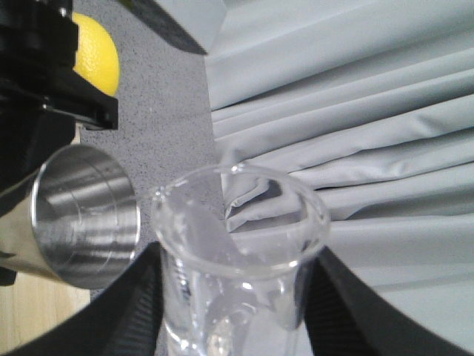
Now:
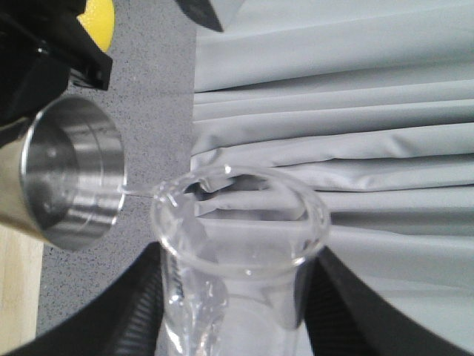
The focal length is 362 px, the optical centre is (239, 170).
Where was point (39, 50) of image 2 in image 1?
[44, 106]
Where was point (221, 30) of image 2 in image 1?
[205, 52]
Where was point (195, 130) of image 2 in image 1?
[218, 148]
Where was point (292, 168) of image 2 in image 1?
[321, 168]
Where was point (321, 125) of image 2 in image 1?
[342, 119]
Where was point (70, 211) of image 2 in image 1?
[92, 251]
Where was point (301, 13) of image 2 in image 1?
[302, 13]
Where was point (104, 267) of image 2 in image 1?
hidden
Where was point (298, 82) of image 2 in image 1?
[311, 81]
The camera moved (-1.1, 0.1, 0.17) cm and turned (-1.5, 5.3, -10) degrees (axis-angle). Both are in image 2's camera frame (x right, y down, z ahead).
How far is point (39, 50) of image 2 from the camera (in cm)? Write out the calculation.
Match in image 1: (44, 106)
Lens distortion: small
Corrected for the turn = (44, 106) rotated by (1.5, -5.3, 10) degrees = (13, 54)
Disparity in x = 13 - 39 = -26 px
Pixels from centre = 13 - 239 = -226 px
Depth = (focal length · move right - pixels from centre · move ahead) / disparity = (362 · (-1.1) - (-226) · 0.17) / (-26) = (-398.2 - (-38.42)) / (-26) = -359.78 / (-26) = 13.8 cm
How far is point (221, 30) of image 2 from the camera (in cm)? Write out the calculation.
Match in image 1: (205, 52)
Lens distortion: small
Corrected for the turn = (205, 52) rotated by (1.5, -5.3, 10) degrees = (193, 33)
Disparity in x = 193 - 221 = -28 px
Pixels from centre = 193 - 239 = -46 px
Depth = (focal length · move right - pixels from centre · move ahead) / disparity = (362 · (-1.1) - (-46) · 0.17) / (-28) = (-398.2 - (-7.82)) / (-28) = -390.38 / (-28) = 13.9 cm
